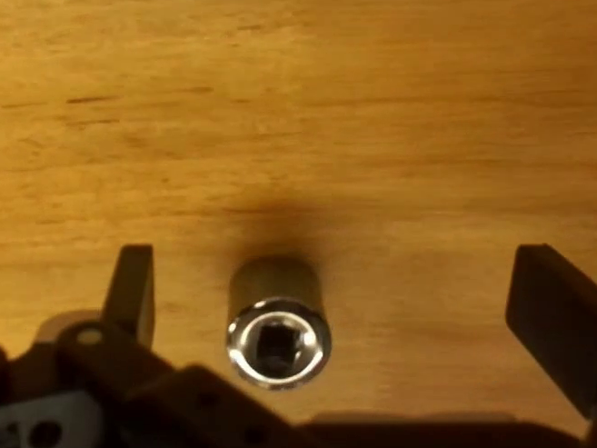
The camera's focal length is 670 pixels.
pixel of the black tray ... No black tray in view.
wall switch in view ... No.
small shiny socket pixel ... (275, 343)
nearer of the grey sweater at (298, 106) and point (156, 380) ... No grey sweater visible.
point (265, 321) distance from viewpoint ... 16.8 centimeters.
